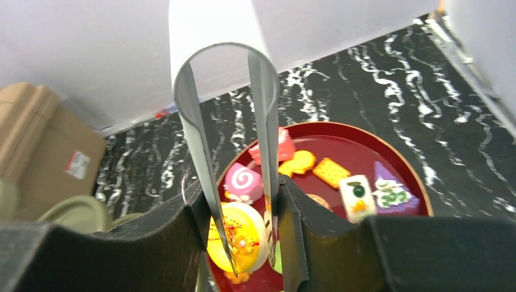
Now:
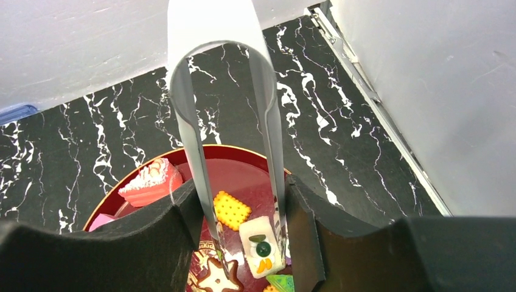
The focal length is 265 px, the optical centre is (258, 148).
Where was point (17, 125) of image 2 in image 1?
hidden
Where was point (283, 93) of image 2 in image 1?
[387, 87]
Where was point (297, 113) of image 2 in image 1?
[401, 102]
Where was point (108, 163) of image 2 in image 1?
[242, 136]
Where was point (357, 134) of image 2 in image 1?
[463, 120]
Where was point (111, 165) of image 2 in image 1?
[244, 137]
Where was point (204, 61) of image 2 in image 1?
[320, 65]
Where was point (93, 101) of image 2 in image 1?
[236, 95]
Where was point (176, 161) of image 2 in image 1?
[292, 134]
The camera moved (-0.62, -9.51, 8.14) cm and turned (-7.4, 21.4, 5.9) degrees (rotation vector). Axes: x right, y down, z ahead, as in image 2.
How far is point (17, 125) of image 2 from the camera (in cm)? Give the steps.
Same point in image 1: hidden, so can't triangulate
Depth ≈ 40.8 cm
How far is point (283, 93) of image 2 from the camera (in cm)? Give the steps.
Same point in image 1: (387, 87)
Lens distortion: small
Corrected for the turn = (387, 87) rotated by (7.4, -21.4, -5.9) degrees = (274, 50)
Parallax in y = 50 − 93 = -43 px
Pixels from centre = 50 − 148 = -98 px
Depth = (focal length × move down − pixels from centre × move ahead) / parallax = (265 × (-9.51) − (-98) × 8.14) / (-43) = (-2520.15 − (-797.72)) / (-43) = -1722.43 / (-43) = 40.1 cm
